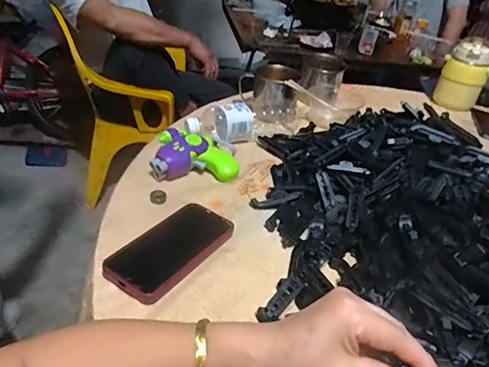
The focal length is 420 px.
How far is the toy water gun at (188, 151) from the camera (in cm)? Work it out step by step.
Edge pixels: (149, 163), (238, 165)
Physical span parallel to the image plane ≈ 13.9 cm
Apparent span = sqrt((238 - 149)^2 + (165 - 163)^2) = 89 px
Distance from the camera = focal length * physical span / apparent span = 420 * 13.9 / 89 = 65.6 cm
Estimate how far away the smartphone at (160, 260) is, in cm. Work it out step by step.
Edge pixels: (119, 289), (211, 210)
Physical span parallel to the image plane ≈ 14.3 cm
Apparent span = sqrt((211 - 119)^2 + (289 - 210)^2) = 121 px
Distance from the camera = focal length * physical span / apparent span = 420 * 14.3 / 121 = 49.6 cm
